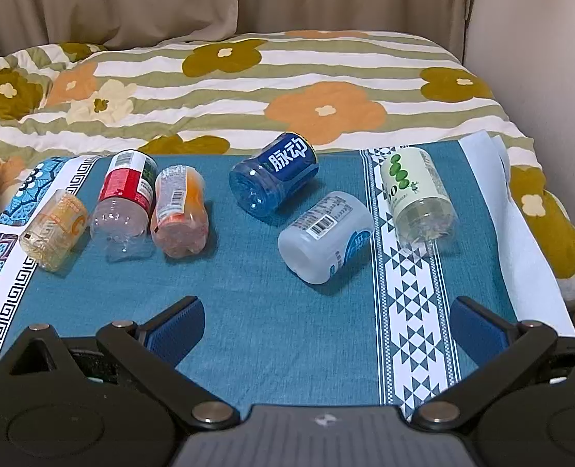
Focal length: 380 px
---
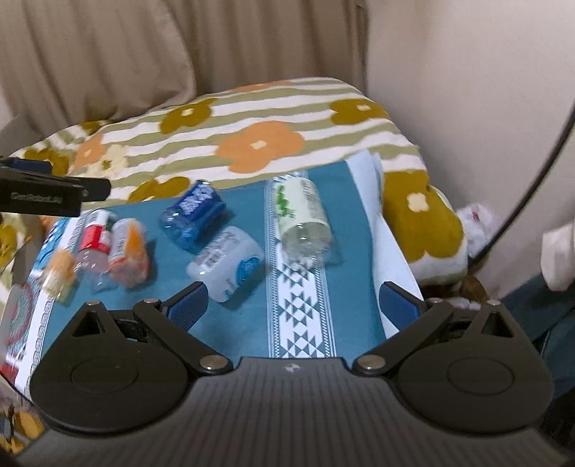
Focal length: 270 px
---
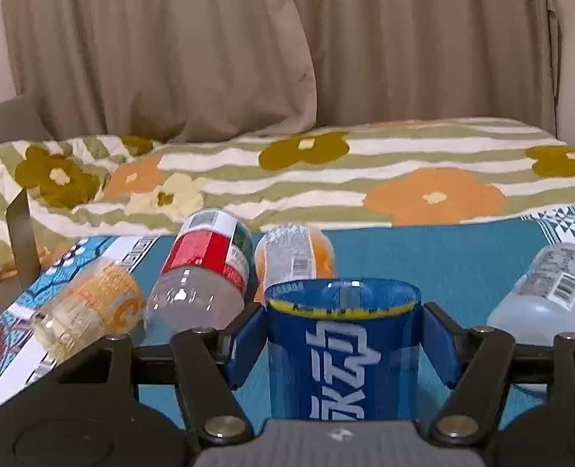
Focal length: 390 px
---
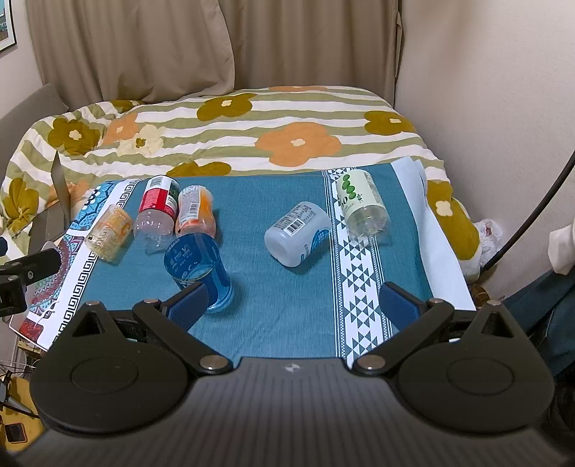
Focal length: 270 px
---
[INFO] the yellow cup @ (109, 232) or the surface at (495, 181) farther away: The surface at (495, 181).
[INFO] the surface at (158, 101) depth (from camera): 1.358 m.
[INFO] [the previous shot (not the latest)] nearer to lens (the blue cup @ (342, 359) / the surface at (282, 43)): The blue cup @ (342, 359).
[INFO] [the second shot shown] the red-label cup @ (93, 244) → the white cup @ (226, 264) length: 0.223 m.
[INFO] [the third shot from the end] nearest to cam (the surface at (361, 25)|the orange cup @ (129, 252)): The orange cup @ (129, 252).
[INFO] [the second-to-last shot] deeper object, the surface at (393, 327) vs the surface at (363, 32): The surface at (363, 32).
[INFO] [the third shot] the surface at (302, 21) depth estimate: 1.179 m.
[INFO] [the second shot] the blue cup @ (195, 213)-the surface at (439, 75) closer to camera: The blue cup @ (195, 213).
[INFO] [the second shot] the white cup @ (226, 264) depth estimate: 0.274 m.
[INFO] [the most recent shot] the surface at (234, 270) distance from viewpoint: 0.354 m.
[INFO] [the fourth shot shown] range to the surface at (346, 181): 0.388 m.
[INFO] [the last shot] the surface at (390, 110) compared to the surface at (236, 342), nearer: The surface at (236, 342).
